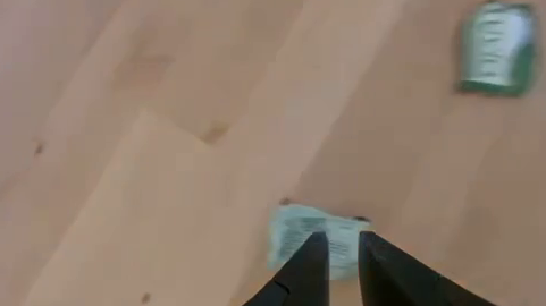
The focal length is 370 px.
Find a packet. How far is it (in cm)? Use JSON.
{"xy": [497, 47], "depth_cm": 17.5}
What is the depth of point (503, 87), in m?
0.174
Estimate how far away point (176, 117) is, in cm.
18.7
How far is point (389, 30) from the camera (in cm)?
18.6
